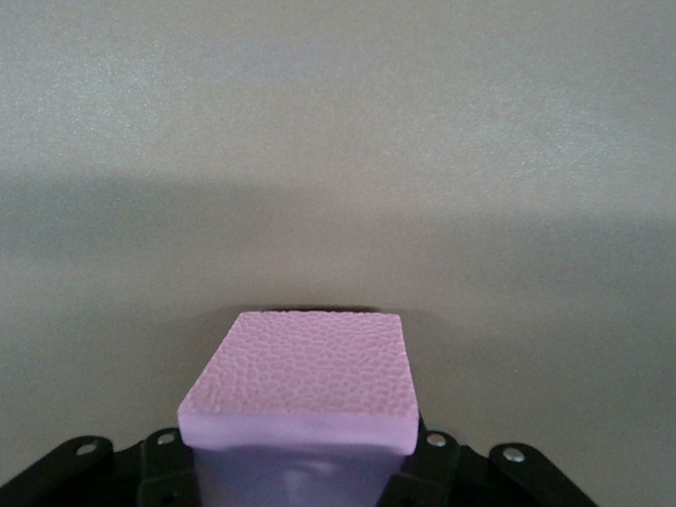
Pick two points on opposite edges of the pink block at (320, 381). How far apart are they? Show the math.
Real span: about 5.8 cm
Edges: (198, 378), (412, 384)
Apparent span = sqrt((412 - 198)^2 + (384 - 378)^2) = 214 px
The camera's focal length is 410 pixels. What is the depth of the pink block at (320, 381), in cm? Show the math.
Depth = focal length * real span / apparent span = 410 * 5.8 / 214 = 11.1 cm
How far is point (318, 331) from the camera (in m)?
0.138
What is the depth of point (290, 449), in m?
0.101
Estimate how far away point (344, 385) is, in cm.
10.9
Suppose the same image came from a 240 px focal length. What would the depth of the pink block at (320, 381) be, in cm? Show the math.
Depth = focal length * real span / apparent span = 240 * 5.8 / 214 = 6.5 cm
